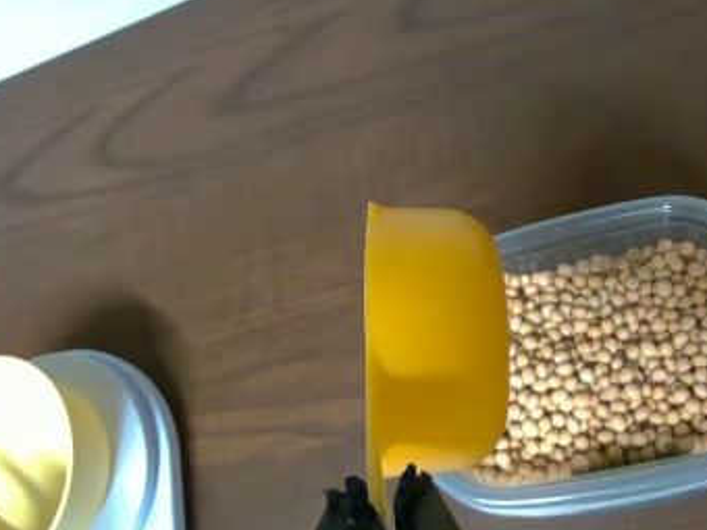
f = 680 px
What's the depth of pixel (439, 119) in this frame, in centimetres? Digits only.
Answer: 41.8
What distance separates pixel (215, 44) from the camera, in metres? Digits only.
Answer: 0.499
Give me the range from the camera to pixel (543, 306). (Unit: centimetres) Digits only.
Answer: 30.1
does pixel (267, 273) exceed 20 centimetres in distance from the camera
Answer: Yes.
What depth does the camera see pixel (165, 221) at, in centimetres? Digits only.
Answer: 46.2
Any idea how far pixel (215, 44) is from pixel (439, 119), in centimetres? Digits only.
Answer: 18.7
